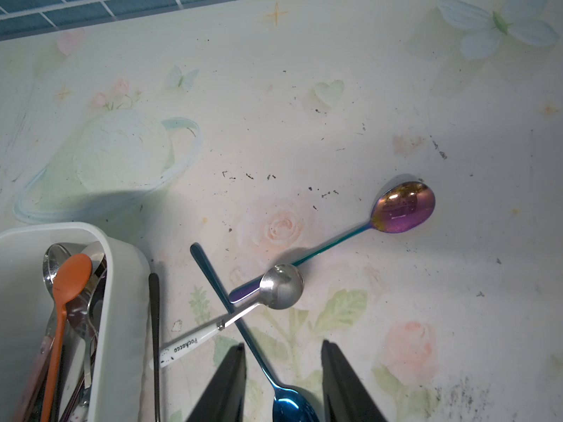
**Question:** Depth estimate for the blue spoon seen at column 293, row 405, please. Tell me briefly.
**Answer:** Around 8.0 inches.

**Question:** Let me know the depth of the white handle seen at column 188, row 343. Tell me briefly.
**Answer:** About 9.2 inches.

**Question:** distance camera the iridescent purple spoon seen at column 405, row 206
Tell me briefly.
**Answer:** Approximately 8.6 inches.

